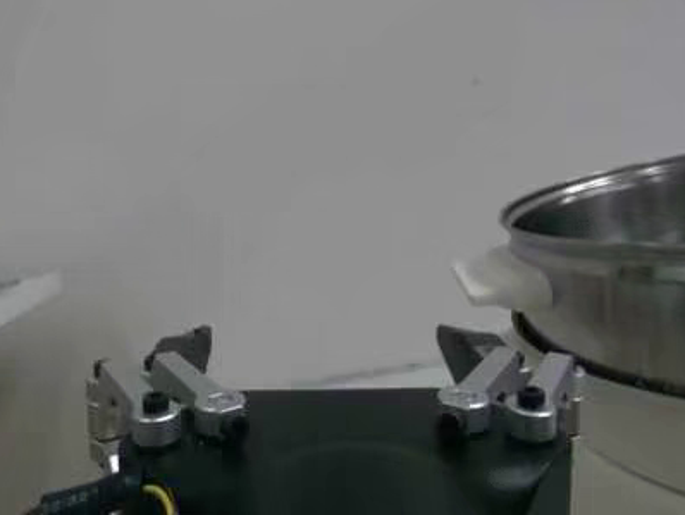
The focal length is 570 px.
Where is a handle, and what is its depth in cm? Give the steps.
Location: (503, 283)
Edges: (456, 279), (546, 279)
Size in the image = 546 - 456 = 90 px
True size: about 5.5 cm
Distance from the camera = focal length * true size / size in the image = 570 * 5.5 / 90 = 34.8 cm
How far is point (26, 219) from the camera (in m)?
0.72
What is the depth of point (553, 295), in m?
0.32
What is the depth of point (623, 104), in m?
0.64
